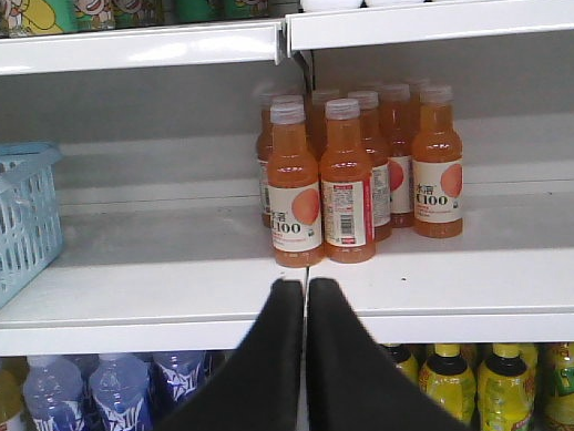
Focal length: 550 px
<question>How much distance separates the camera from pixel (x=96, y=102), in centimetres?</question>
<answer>approx. 88.0 cm</answer>
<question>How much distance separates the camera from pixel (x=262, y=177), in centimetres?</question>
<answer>approx. 78.3 cm</answer>
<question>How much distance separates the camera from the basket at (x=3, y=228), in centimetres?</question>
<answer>approx. 64.8 cm</answer>
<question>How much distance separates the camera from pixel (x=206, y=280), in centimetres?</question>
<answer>approx. 67.1 cm</answer>
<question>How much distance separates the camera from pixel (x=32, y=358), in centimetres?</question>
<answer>approx. 71.6 cm</answer>
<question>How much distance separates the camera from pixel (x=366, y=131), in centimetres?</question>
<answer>approx. 68.3 cm</answer>
